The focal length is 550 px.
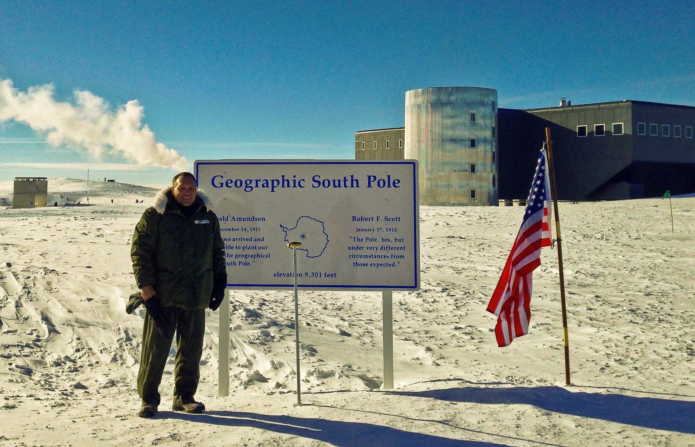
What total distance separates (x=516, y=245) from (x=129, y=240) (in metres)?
13.1

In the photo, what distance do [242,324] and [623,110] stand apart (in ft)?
107

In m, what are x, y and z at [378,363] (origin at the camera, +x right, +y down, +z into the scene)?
(0.43, 1.91, 7.45)

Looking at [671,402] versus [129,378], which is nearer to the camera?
[671,402]

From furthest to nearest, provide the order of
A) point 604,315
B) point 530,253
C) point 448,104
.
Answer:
point 448,104
point 604,315
point 530,253

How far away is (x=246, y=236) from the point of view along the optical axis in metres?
5.90

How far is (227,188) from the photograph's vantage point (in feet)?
19.3

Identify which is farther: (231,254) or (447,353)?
(447,353)

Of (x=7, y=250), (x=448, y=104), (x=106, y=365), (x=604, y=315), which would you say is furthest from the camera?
(x=448, y=104)

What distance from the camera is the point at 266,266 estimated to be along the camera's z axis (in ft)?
19.2

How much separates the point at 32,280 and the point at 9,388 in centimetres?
430

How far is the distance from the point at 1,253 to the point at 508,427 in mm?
13597

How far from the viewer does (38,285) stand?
30.4 feet

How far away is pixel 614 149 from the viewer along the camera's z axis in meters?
34.3

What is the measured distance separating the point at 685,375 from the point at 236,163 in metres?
5.67

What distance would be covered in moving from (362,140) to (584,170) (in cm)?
1647

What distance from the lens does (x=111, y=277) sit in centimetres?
1066

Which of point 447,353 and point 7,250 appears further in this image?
point 7,250

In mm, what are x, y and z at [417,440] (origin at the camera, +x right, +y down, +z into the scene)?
(513, 1587, 4012)

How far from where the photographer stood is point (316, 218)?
5.86m

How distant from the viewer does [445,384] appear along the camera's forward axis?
19.6 feet

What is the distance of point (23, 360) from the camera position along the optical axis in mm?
6730

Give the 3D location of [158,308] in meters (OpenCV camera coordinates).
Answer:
(-1.57, 0.70, 4.57)
